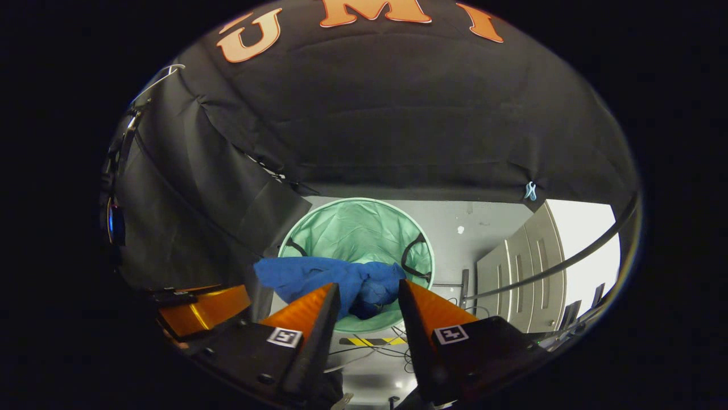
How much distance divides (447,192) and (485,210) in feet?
1.07

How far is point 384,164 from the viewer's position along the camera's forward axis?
2.944 ft

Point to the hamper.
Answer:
(358, 228)

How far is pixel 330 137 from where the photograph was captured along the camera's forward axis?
753 millimetres

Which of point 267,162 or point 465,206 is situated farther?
point 465,206

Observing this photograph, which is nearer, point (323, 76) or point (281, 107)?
point (323, 76)

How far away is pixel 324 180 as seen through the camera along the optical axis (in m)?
1.04

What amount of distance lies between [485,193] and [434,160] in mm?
510

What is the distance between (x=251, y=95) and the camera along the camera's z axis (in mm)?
496

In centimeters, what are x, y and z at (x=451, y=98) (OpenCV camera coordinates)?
(33.3, -48.5, 52.3)

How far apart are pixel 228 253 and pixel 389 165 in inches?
37.35

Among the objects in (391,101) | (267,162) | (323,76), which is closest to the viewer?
(323,76)

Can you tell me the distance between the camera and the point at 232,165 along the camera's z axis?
2.185 ft

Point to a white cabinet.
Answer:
(529, 267)

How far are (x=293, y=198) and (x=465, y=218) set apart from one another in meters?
1.06

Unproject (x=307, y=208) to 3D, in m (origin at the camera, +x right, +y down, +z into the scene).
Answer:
(-0.377, -0.006, 1.160)

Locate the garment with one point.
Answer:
[318, 279]

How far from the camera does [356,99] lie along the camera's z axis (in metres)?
0.58

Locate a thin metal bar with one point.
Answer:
[569,261]

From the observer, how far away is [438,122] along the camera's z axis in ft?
2.10

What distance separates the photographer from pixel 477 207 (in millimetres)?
1069
